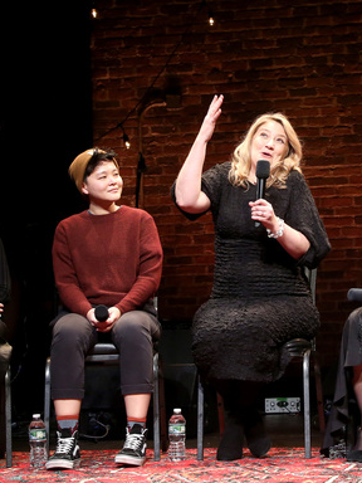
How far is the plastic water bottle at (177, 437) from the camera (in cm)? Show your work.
Edge pixels: (177, 408), (176, 461)
Actual span ≈ 20.9 cm
Apparent span = sqrt((177 - 176)^2 + (461 - 408)^2) = 53 px
Focal length ≈ 840 px
Depth = focal length * actual span / apparent span = 840 * 20.9 / 53 = 331.2 cm
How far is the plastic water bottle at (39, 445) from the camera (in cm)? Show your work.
Edge pixels: (36, 413), (39, 469)
Actual span ≈ 21.9 cm
Apparent span = sqrt((39 - 36)^2 + (469 - 413)^2) = 56 px
Depth = focal length * actual span / apparent span = 840 * 21.9 / 56 = 328.5 cm
